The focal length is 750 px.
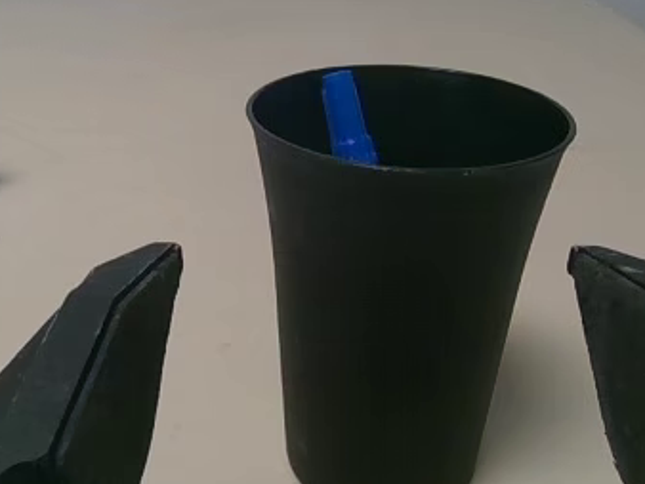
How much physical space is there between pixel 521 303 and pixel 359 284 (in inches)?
6.39

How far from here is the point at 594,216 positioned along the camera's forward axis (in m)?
0.409

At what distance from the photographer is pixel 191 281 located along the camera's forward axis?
33.5 cm

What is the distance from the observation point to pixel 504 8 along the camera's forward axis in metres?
0.921

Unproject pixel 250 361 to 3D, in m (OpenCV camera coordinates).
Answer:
(-0.027, 0.044, 0.286)

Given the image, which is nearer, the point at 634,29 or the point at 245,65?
the point at 245,65

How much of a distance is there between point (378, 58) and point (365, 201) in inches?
21.56

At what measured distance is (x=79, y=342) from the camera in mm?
93

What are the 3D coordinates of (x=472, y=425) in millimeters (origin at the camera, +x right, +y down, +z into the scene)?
(43, 52, 219)

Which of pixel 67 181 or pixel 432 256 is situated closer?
pixel 432 256

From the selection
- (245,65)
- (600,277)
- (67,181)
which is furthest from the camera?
(245,65)

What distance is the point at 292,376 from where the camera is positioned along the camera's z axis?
0.728 feet

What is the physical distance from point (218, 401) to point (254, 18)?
645 mm

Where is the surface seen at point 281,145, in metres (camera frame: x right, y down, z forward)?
(-0.010, -0.023, 0.175)

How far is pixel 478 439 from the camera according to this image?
22.9cm

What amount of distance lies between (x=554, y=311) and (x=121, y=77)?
0.421 metres

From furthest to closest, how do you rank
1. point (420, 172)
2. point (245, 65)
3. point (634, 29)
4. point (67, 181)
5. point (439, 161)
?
point (634, 29)
point (245, 65)
point (67, 181)
point (439, 161)
point (420, 172)

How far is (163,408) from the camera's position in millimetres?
260

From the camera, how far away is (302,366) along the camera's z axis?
0.213 meters

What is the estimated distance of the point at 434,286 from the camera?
0.599 feet

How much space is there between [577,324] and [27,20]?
0.689 metres

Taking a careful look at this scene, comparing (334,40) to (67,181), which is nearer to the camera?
(67,181)

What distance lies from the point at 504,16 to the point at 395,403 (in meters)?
0.776
